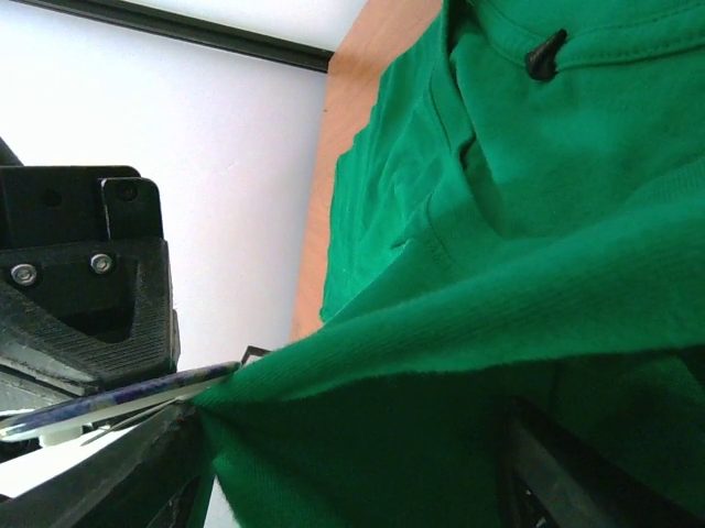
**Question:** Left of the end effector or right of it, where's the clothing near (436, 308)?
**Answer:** right

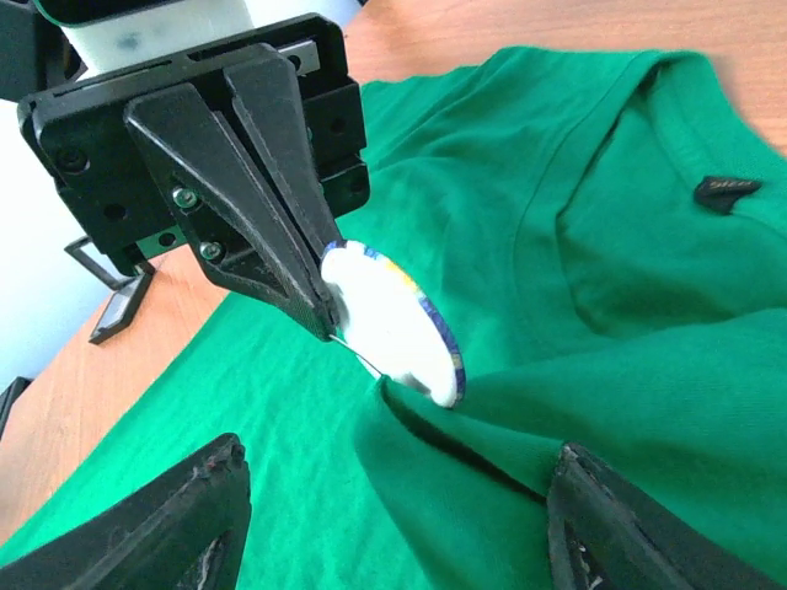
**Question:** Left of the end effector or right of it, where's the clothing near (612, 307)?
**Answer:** right

